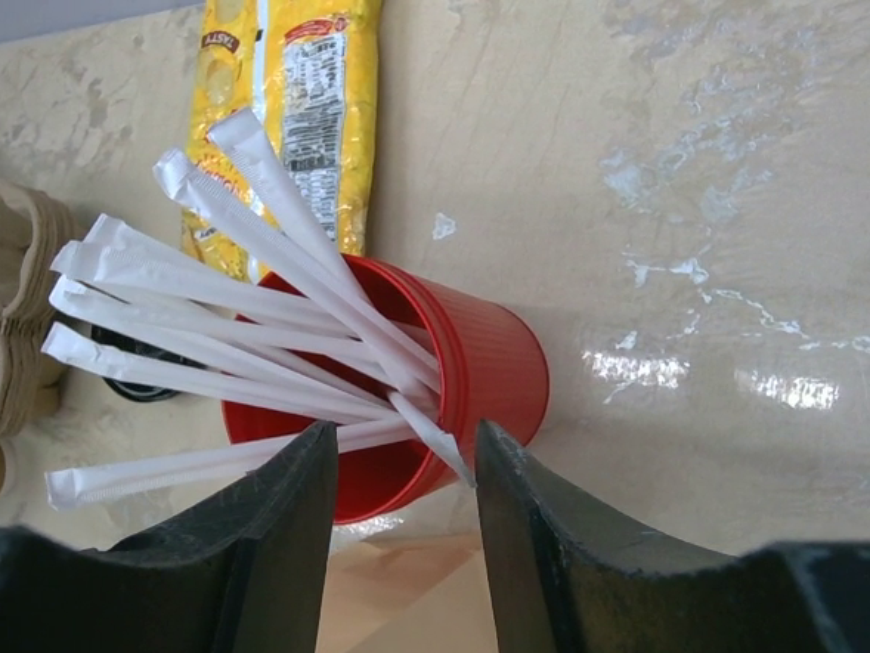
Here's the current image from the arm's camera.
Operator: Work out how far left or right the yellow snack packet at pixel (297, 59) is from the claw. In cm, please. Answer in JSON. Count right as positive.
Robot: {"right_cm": -7.4}
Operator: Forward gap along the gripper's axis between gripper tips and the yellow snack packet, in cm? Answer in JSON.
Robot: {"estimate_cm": 32.3}
